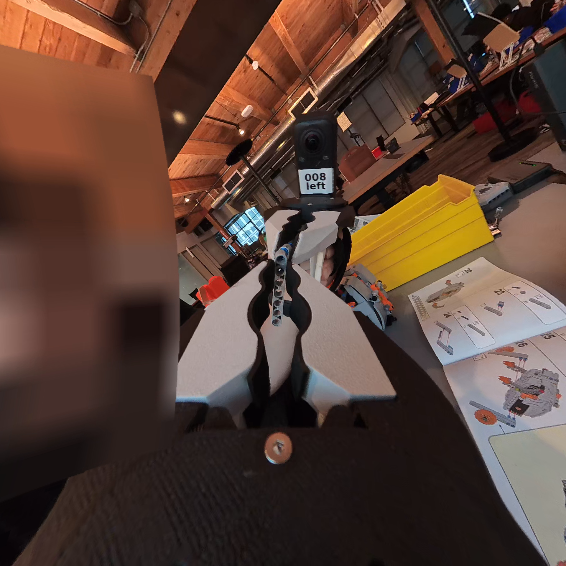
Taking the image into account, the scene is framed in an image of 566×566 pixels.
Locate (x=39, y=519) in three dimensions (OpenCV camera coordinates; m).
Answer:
(-0.222, 0.216, 0.217)

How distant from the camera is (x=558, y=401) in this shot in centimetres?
18.7

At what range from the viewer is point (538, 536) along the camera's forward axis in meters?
0.15

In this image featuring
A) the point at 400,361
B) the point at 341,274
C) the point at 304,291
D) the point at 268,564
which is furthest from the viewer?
the point at 341,274

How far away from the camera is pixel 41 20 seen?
197.7 centimetres

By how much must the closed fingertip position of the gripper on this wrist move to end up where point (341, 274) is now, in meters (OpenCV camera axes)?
(0.070, 0.004, 0.123)

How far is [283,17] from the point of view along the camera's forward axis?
3.95m

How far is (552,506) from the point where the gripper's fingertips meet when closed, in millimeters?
235

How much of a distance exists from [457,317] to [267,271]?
0.29 m

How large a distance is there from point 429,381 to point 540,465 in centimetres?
20.2

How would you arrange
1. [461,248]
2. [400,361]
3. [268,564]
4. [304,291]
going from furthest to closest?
[461,248] > [304,291] > [400,361] > [268,564]

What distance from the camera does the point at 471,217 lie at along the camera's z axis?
0.39 m

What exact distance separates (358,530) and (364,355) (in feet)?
0.14

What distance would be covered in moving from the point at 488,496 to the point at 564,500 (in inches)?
7.86

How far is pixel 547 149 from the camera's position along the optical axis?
1.691ft

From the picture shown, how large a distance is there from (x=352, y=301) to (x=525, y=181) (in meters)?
0.41

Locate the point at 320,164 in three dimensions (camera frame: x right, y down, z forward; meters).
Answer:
(0.041, -0.129, 0.258)

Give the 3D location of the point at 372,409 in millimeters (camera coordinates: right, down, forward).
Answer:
(23, 33, 61)

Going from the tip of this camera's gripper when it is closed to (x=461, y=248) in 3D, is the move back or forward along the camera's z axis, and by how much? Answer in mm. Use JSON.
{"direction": "forward", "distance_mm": 263}

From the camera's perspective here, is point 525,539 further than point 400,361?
No

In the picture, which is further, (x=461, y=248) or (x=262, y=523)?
(x=461, y=248)

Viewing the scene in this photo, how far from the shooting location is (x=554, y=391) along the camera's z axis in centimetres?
19.2

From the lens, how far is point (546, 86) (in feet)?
1.36

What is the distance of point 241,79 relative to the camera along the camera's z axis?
14.875 ft

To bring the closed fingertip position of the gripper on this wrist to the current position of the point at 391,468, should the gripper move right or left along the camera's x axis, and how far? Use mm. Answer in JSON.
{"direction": "right", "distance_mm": 23}

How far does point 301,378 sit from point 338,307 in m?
0.04

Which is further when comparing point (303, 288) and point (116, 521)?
point (303, 288)
